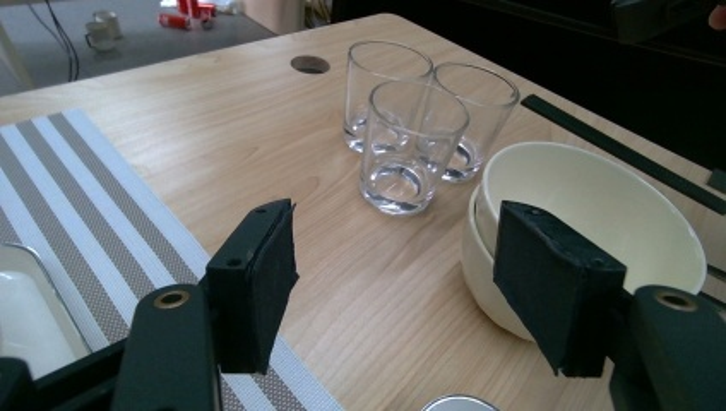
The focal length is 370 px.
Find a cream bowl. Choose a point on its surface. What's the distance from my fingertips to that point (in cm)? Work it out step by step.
Where the fingertips would meet: at (394, 229), depth ≈ 11.4 cm
Cream bowl: at (553, 175), depth ≈ 25.4 cm
Ahead = object depth − fingertip depth = 25.4 − 11.4 = 14.0 cm
Right of the fingertips ≈ 12.2 cm
Down from the fingertips ≈ -2.8 cm
Total distance = √(ahead² + right² + down²) = √(14.0² + 12.2² + (-2.8)²) = 18.8 cm
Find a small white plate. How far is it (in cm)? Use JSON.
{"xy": [41, 338], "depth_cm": 19.8}
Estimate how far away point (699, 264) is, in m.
0.192
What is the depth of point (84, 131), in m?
0.317
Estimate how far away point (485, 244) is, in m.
0.207
